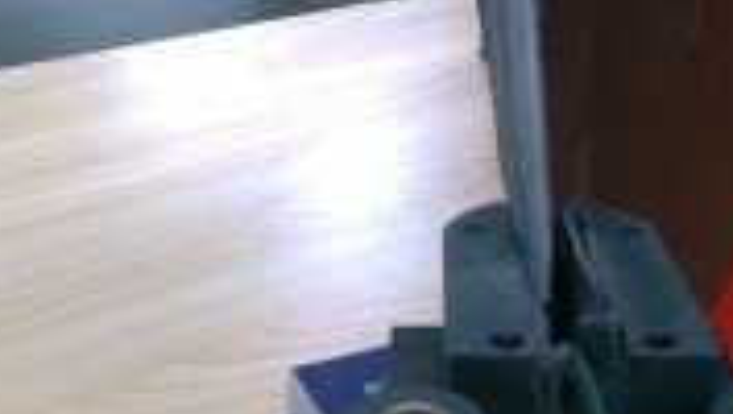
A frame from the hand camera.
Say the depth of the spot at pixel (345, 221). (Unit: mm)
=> 376 millimeters
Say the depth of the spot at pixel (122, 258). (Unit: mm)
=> 348 millimeters
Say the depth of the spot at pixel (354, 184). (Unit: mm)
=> 398 millimeters
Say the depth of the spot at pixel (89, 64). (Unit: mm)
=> 477 millimeters
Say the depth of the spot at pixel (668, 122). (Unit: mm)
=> 127 millimeters
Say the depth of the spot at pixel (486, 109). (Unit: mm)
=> 463 millimeters
